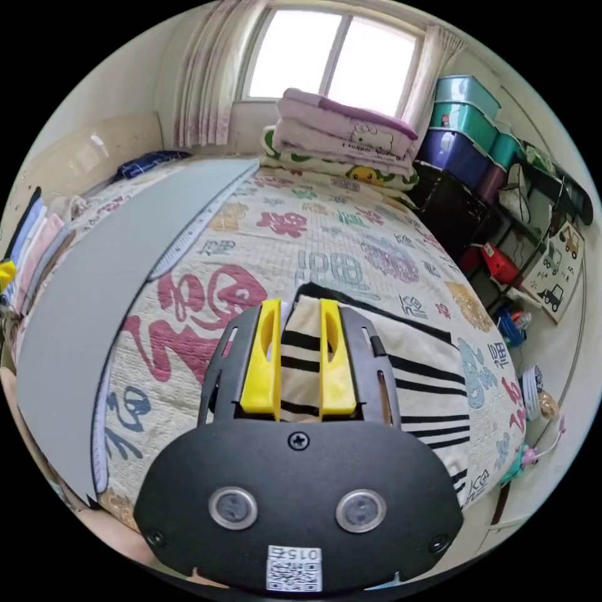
the depth at the spot at <435, 194> in cm? Round it. Use a full sentence.
Answer: The image puts the spot at <435, 194> at a depth of 112 cm.
Could you estimate how far the spot at <273, 285> is from the camera in cm? Round it. Use a full sentence.
Answer: From the lens, the spot at <273, 285> is about 40 cm away.
Is the separation between the spot at <253, 192> and the camera under 30 cm? Answer yes or no.
Answer: No.
So how far away from us is the spot at <188, 399> in this picture in cm? Round it. Use a full sentence.
Answer: The camera is separated from the spot at <188, 399> by 24 cm.
how far the spot at <435, 194> from the spot at <273, 285>
I need it in cm. Round it. Use a full sentence.
Answer: A string stretched from the spot at <435, 194> to the spot at <273, 285> would measure 175 cm.
If I'm looking through this camera, how far away is the spot at <436, 244> in cm? Round it. Use a full sentence.
Answer: The camera is separated from the spot at <436, 244> by 84 cm.
For the log: distance between the spot at <188, 399> and the spot at <253, 192> in cm? Round it. Use a full sentence.
Answer: Measured in 3D, the distance from the spot at <188, 399> to the spot at <253, 192> is 86 cm.
How far away from the viewer does the spot at <357, 282> sit in cm? Round it. Use a full sentence.
Answer: The spot at <357, 282> is at a depth of 46 cm.
